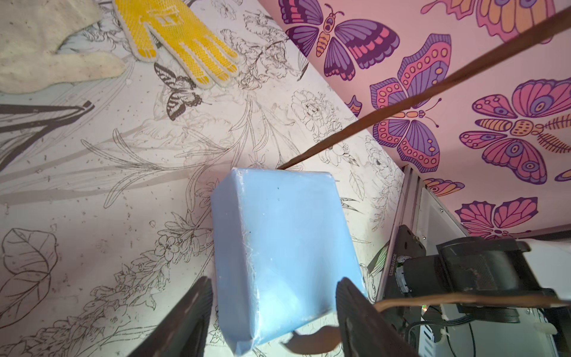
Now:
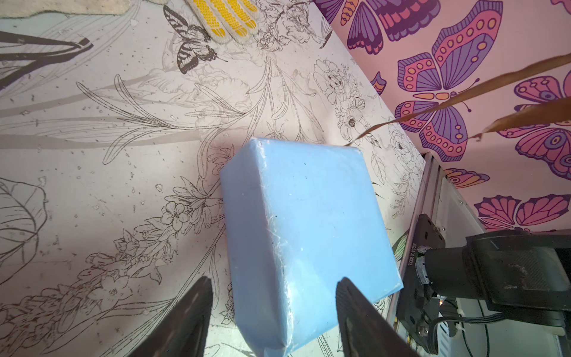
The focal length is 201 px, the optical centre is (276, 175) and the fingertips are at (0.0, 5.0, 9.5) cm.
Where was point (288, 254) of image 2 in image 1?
[259, 263]
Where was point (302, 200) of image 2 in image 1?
[276, 218]
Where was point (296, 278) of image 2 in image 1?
[265, 283]
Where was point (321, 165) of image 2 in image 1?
[293, 188]
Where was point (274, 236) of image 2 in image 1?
[248, 248]
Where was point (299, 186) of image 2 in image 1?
[272, 207]
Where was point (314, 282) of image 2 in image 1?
[281, 287]
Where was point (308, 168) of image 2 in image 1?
[281, 191]
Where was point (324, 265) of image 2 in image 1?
[292, 272]
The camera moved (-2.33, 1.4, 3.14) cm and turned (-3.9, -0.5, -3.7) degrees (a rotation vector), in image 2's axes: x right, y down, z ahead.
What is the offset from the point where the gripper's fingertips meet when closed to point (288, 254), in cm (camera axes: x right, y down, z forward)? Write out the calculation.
In image 1: (259, 263)
Lens distortion: small
With the camera's turn undone = (259, 263) rotated by (3.9, 0.5, 3.7) degrees = (256, 246)
Parallax in x = 256 - 288 = -32 px
Pixels from centre = 256 - 276 = -20 px
Depth = (focal length * move right - pixels from centre * move ahead) / parallax = (201 * (-2.33) - (-20) * 3.14) / (-32) = (-468.33 - (-62.8)) / (-32) = -405.53 / (-32) = 12.7 cm
Right of the camera ~ 0.7 cm
Down from the camera ~ 4.7 cm
Offset = (right, down, depth) - fingertips = (0.7, 4.7, 12.7) - (0.0, 5.0, 9.5) = (0.7, -0.3, 3.2) cm
Between the fingers? no
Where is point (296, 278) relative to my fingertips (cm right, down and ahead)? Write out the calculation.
In image 1: (265, 283)
Lens distortion: small
With the camera's turn undone = (265, 283) rotated by (3.9, 0.5, 3.7) degrees = (261, 265)
Parallax in x = 261 - 296 = -35 px
Pixels from centre = 261 - 276 = -15 px
Depth = (focal length * move right - pixels from centre * move ahead) / parallax = (201 * (-2.33) - (-15) * 3.14) / (-35) = (-468.33 - (-47.1)) / (-35) = -421.23 / (-35) = 12.0 cm
Right of the camera ~ 1.2 cm
Down from the camera ~ 5.8 cm
Offset = (right, down, depth) - fingertips = (1.2, 5.8, 12.0) - (0.0, 5.0, 9.5) = (1.2, 0.8, 2.5) cm
Between the fingers? no
